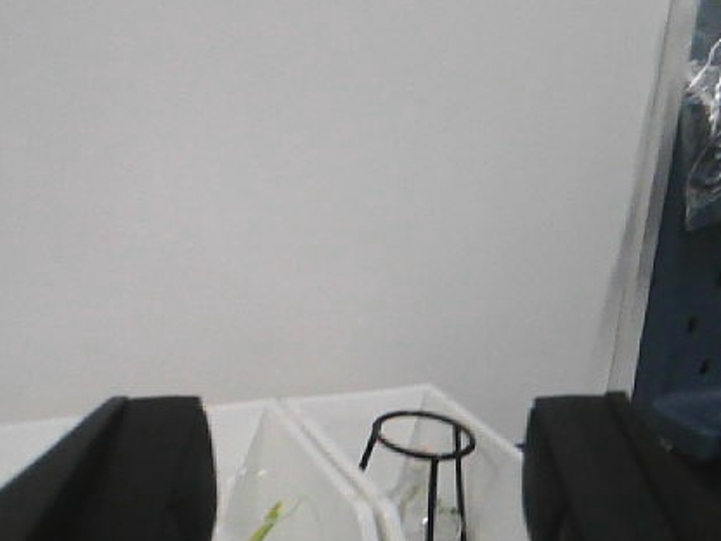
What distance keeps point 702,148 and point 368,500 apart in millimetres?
530

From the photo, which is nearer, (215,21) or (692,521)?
(692,521)

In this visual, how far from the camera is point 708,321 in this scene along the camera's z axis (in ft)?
3.233

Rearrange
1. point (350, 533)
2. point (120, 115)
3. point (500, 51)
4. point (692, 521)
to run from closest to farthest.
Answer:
point (692, 521), point (350, 533), point (120, 115), point (500, 51)

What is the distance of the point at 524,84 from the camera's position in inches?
33.41

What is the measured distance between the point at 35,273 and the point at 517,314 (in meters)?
0.495

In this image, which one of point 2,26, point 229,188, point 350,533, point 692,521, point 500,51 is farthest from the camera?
point 500,51

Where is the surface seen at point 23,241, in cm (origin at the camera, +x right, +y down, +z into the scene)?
(-26.6, -2.3, 67.5)

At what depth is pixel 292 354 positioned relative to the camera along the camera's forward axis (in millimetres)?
816

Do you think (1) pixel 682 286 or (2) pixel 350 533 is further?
(1) pixel 682 286

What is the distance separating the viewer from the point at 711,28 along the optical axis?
87.1 cm

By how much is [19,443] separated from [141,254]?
173mm

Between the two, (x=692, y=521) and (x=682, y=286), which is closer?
(x=692, y=521)

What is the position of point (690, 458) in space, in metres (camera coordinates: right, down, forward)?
(0.361, 0.207, 0.953)

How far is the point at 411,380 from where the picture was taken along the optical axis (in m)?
0.890

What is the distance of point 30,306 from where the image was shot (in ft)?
2.274

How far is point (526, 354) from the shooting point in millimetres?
951

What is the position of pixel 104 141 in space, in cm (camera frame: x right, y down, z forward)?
(-20.5, -10.3, 68.1)

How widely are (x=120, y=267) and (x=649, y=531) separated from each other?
0.671 m

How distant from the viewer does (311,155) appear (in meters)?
0.765

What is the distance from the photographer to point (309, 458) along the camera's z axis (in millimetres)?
640

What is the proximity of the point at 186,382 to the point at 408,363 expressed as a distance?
0.759 ft

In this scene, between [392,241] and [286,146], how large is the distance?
149 millimetres
